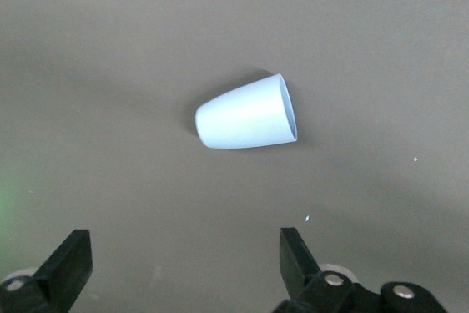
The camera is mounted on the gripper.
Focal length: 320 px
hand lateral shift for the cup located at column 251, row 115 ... 5.8 centimeters right.
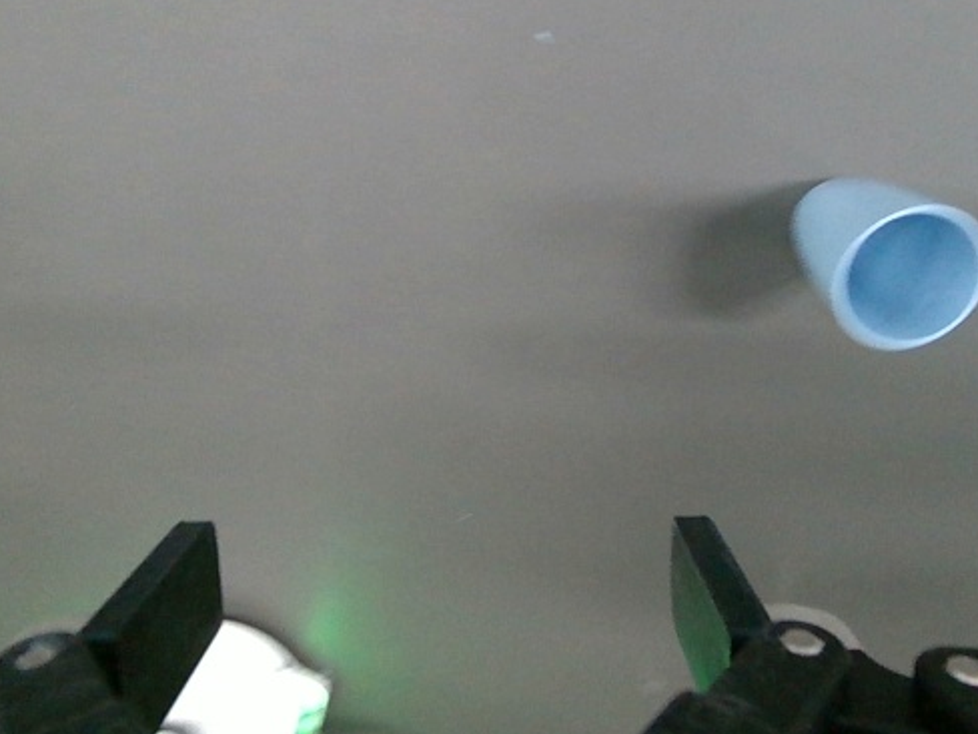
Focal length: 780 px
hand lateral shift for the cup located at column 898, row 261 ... 25.0 centimeters right.
